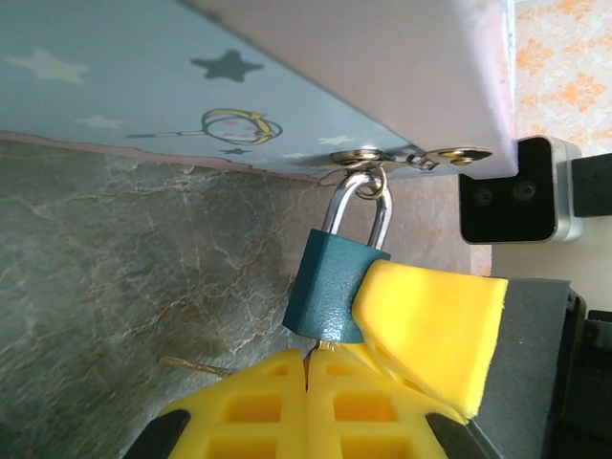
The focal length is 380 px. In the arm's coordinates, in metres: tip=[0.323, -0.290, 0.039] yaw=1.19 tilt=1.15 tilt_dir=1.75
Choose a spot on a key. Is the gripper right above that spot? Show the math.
Key: at (327, 347)
Spot straight below the gripper: (219, 355)
Offset right in the picture ~ 0.001 m
Offset up in the picture ~ 0.007 m
Picture right, in the arm's axes = (cos(yaw), sin(yaw)) = (cos(1.19), sin(1.19)) = (0.372, 0.928)
Picture up, in the arm's axes = (-sin(yaw), cos(yaw)) = (-0.928, 0.372)
Move = offset right * picture right + offset up * picture up = 0.001 * (0.372, 0.928) + 0.007 * (-0.928, 0.372) = (-0.006, 0.004) m
Goal = tip + move = (0.323, -0.290) + (-0.006, 0.004) = (0.317, -0.286) m
Distance to move = sqrt((-0.006)**2 + 0.004**2) = 0.007 m
Lined up (within 0.02 m)? 0.007 < 0.02, so yes
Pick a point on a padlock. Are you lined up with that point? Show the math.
Padlock: at (335, 288)
Spot straight below the gripper: (219, 355)
Offset right in the picture ~ -0.003 m
Offset up in the picture ~ 0.021 m
Picture right, in the arm's axes = (cos(yaw), sin(yaw)) = (cos(1.19), sin(1.19)) = (0.372, 0.928)
Picture up, in the arm's axes = (-sin(yaw), cos(yaw)) = (-0.928, 0.372)
Move = offset right * picture right + offset up * picture up = -0.003 * (0.372, 0.928) + 0.021 * (-0.928, 0.372) = (-0.021, 0.005) m
Goal = tip + move = (0.323, -0.290) + (-0.021, 0.005) = (0.302, -0.285) m
Distance to move = sqrt((-0.021)**2 + 0.005**2) = 0.022 m
Lined up (within 0.02 m)? 0.022 >= 0.02, so no
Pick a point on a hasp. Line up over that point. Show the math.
Hasp: at (359, 161)
Spot straight below the gripper: (219, 355)
Offset right in the picture ~ -0.008 m (measured in the arm's xy plane; from this camera angle, the point appears right of the landing spot)
Offset up in the picture ~ 0.049 m
Picture right, in the arm's axes = (cos(yaw), sin(yaw)) = (cos(1.19), sin(1.19)) = (0.372, 0.928)
Picture up, in the arm's axes = (-sin(yaw), cos(yaw)) = (-0.928, 0.372)
Move = offset right * picture right + offset up * picture up = -0.008 * (0.372, 0.928) + 0.049 * (-0.928, 0.372) = (-0.048, 0.011) m
Goal = tip + move = (0.323, -0.290) + (-0.048, 0.011) = (0.275, -0.279) m
Distance to move = sqrt((-0.048)**2 + 0.011**2) = 0.049 m
Lined up before moving (within 0.02 m)? 0.049 >= 0.02, so no
